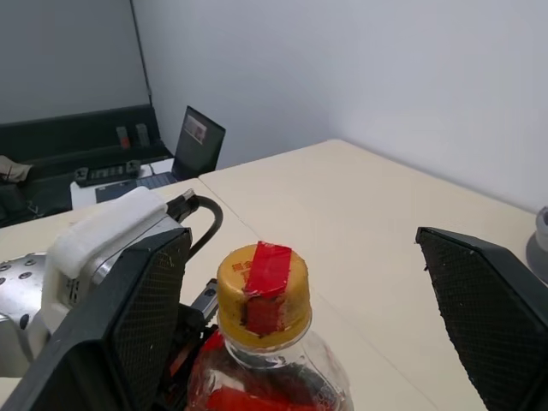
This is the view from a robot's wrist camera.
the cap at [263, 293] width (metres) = 0.026
